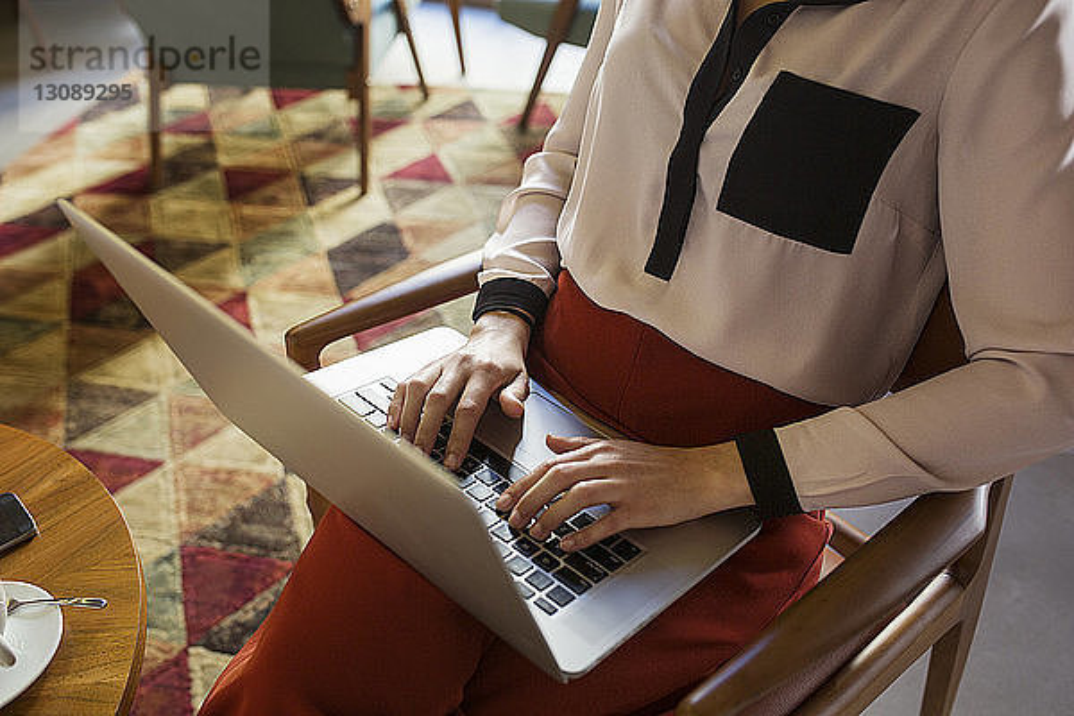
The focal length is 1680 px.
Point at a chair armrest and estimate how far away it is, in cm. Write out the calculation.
Pixel: (383, 306)
Endpoints: (287, 349), (480, 264)
Size in the image = sqrt((480 - 287)^2 + (349 - 264)^2) = 211 px
Real size: about 16.1 cm
Depth = focal length * real size / size in the image = 1680 * 16.1 / 211 = 128.2 cm
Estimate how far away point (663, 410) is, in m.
1.204
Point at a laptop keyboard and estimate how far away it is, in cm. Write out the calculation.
Pixel: (516, 546)
Endpoints: (358, 389), (591, 586)
Size in the image = sqrt((591 - 358)^2 + (586 - 389)^2) = 305 px
Real size: about 19.4 cm
Depth = focal length * real size / size in the image = 1680 * 19.4 / 305 = 106.9 cm
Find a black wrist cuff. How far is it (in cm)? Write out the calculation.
Pixel: (768, 475)
Endpoints: (752, 434), (784, 516)
Size in the image = sqrt((784 - 752)^2 + (516 - 434)^2) = 88 px
Real size: about 5.8 cm
Depth = focal length * real size / size in the image = 1680 * 5.8 / 88 = 110.7 cm
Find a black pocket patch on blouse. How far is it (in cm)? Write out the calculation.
Pixel: (811, 161)
Endpoints: (743, 221), (888, 102)
Size in the image = sqrt((888 - 743)^2 + (221 - 102)^2) = 188 px
Real size: about 12.4 cm
Depth = focal length * real size / size in the image = 1680 * 12.4 / 188 = 110.8 cm
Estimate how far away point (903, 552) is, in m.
1.060
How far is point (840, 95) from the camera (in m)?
1.090
